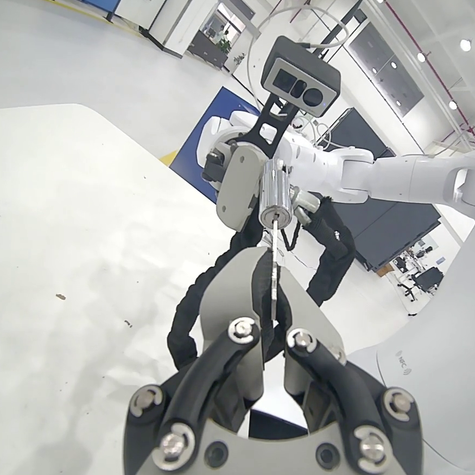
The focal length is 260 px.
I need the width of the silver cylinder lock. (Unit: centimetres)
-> 1.9 cm
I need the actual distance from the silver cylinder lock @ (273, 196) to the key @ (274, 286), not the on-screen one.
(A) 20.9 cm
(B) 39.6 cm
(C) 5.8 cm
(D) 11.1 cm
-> C
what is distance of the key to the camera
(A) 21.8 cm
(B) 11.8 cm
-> B
